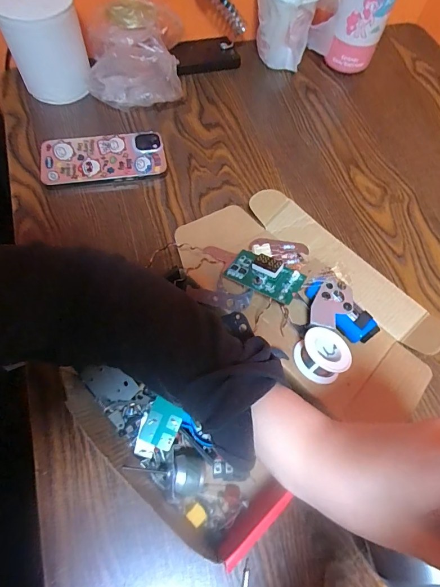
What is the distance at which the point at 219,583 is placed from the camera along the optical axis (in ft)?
0.894

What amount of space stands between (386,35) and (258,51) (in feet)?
0.712

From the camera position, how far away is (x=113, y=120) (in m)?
0.537

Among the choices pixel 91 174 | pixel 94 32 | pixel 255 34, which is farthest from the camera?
pixel 255 34

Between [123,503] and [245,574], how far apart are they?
0.353 feet

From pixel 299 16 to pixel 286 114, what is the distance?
116 millimetres

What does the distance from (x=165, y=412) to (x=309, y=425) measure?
0.135 metres

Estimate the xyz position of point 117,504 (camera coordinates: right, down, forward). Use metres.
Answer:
(-0.082, 0.169, 0.292)

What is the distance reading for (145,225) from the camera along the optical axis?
0.418m

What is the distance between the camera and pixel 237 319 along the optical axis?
12.51 inches

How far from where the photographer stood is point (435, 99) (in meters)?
0.533

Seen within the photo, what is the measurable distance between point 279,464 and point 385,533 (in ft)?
0.186

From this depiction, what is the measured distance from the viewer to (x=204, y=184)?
0.450 metres

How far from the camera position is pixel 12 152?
45.8 centimetres

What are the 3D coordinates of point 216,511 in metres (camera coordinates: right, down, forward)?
(-0.002, 0.172, 0.287)

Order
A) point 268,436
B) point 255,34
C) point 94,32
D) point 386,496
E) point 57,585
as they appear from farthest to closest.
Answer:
1. point 255,34
2. point 94,32
3. point 57,585
4. point 268,436
5. point 386,496

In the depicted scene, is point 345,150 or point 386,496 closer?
point 386,496

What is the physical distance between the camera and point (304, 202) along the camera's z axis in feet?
1.457

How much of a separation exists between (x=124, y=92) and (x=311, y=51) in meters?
0.284

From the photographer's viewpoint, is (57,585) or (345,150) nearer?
(57,585)

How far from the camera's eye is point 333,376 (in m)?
0.310

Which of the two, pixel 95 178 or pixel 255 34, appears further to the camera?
pixel 255 34

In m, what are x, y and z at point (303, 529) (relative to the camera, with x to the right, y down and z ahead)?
(0.067, 0.189, 0.291)
